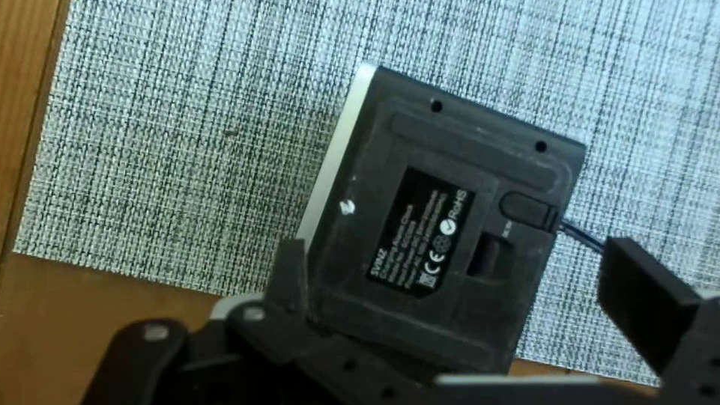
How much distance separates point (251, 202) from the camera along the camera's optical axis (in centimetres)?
23.5

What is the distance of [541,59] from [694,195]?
96 millimetres

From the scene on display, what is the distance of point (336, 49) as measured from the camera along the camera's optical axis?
0.232m

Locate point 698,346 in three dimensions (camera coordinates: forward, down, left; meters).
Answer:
(0.097, 0.025, -0.059)

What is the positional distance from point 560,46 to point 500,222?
10.4 centimetres

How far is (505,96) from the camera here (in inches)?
9.51

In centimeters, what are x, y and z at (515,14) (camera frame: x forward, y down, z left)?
(23.9, -8.2, -6.8)

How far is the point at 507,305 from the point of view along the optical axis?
18.7 centimetres

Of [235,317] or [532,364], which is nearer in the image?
[235,317]

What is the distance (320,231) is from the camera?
181 millimetres

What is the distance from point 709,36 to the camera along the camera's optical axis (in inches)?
9.82

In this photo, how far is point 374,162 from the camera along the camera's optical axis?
180 mm

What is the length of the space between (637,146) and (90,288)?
9.79 inches

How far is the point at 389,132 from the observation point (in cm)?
18.0

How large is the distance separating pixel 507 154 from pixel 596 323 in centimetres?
11.8

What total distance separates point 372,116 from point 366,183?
2.2cm

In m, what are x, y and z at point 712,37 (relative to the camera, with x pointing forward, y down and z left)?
(0.249, -0.075, -0.159)

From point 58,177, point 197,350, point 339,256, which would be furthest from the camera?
point 58,177

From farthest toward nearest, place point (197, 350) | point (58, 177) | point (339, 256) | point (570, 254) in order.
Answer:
point (570, 254) > point (58, 177) > point (339, 256) > point (197, 350)

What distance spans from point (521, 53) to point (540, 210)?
0.289 feet

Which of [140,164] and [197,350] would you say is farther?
[140,164]

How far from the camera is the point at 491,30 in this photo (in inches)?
9.39
